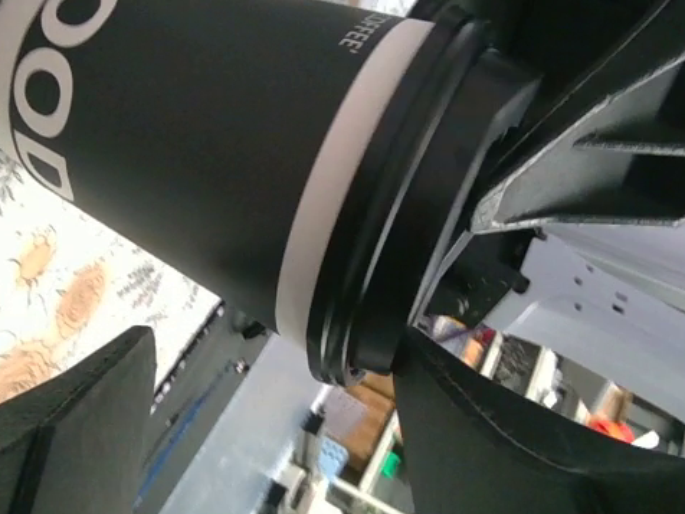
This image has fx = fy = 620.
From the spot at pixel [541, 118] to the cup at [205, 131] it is 8.4 cm.
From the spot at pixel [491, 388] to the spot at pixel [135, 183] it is 7.9 cm.
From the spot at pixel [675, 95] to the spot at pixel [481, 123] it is 9.9 cm.
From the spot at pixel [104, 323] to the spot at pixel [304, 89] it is 17.8 cm.
